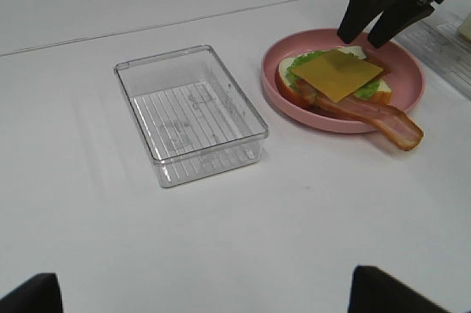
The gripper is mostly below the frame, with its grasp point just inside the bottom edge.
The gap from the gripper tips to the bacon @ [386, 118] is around 44 cm.
